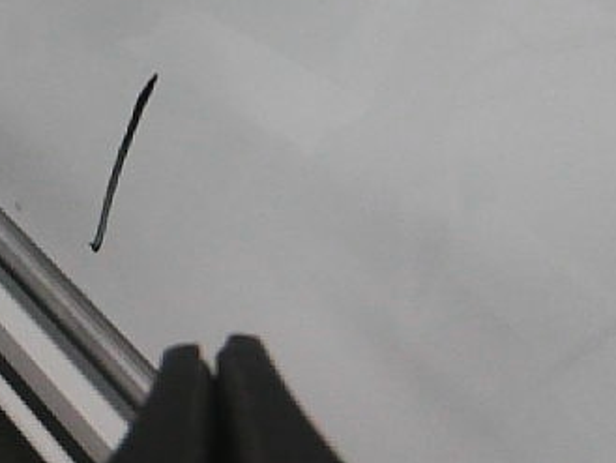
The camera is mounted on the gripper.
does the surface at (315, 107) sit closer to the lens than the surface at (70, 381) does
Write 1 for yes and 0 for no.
1
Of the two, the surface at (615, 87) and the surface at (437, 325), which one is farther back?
surface at (437, 325)
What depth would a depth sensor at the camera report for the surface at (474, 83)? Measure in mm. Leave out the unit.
228
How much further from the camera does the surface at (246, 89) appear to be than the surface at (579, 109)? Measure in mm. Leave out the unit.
61
